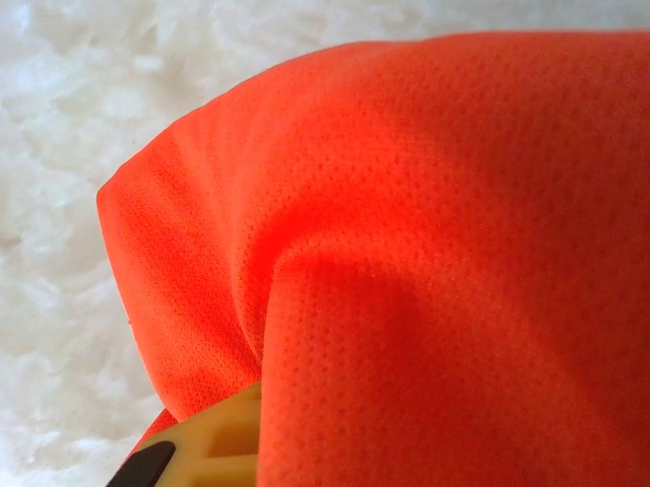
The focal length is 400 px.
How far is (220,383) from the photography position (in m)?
0.112

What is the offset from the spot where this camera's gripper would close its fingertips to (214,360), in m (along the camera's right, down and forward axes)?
(-0.032, -0.003, 0.019)

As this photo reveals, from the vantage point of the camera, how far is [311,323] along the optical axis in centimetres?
6.1

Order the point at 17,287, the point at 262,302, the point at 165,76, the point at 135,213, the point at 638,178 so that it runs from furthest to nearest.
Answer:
the point at 165,76 → the point at 17,287 → the point at 135,213 → the point at 262,302 → the point at 638,178

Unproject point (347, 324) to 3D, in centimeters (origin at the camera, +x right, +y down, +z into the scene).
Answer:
(0.3, 1.2, 6.1)

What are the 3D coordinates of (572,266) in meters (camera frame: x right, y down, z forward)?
(0.035, 0.003, 0.056)

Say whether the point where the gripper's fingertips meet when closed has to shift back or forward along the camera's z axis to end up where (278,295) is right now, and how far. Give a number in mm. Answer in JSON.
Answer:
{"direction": "back", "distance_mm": 27}

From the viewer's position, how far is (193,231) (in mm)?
117

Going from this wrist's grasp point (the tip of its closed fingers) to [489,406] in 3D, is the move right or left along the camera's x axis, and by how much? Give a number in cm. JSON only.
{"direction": "right", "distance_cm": 2.4}

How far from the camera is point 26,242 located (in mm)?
217

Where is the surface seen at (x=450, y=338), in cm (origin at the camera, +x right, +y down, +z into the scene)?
(1.9, 1.4, 6.2)

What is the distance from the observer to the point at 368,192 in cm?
6.6

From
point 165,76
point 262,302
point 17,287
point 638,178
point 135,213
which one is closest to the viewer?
point 638,178

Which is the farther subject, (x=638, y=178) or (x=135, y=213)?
(x=135, y=213)

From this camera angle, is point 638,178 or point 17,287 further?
point 17,287

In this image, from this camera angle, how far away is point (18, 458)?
19.7cm

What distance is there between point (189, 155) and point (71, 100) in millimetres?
173

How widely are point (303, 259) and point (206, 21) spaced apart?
0.805ft

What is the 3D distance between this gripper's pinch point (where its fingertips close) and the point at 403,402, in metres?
0.039

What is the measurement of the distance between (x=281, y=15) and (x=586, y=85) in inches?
9.84

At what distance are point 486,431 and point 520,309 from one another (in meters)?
0.019

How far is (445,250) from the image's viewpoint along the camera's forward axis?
6.2cm

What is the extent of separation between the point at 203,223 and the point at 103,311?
0.138m

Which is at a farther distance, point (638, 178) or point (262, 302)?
point (262, 302)

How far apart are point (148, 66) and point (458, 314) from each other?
254 mm

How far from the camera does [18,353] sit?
20.6cm

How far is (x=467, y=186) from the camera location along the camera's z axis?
2.35 inches
